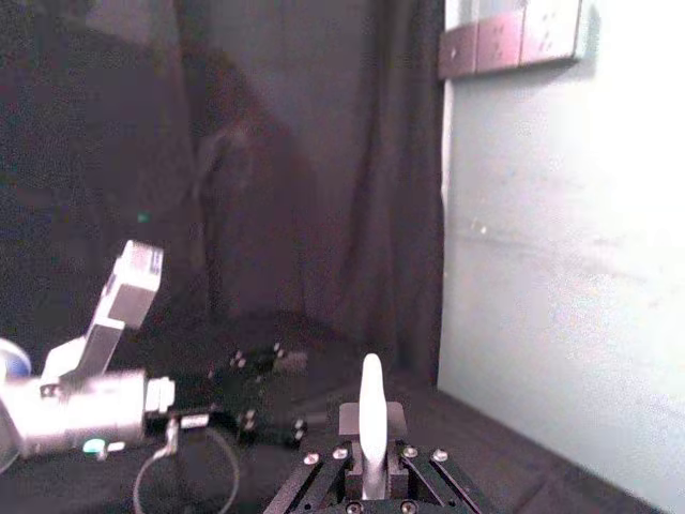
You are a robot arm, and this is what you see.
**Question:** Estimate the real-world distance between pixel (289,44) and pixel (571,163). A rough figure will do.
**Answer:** ~532 millimetres

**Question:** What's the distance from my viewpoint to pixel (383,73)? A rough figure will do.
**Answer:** ~827 millimetres

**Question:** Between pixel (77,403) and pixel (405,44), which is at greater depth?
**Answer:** pixel (405,44)

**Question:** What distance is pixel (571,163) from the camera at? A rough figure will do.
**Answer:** ~703 millimetres

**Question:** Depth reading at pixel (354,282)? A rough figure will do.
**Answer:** ~928 millimetres

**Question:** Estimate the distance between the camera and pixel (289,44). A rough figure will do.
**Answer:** ~755 millimetres

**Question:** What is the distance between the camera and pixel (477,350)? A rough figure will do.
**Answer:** ~910 millimetres

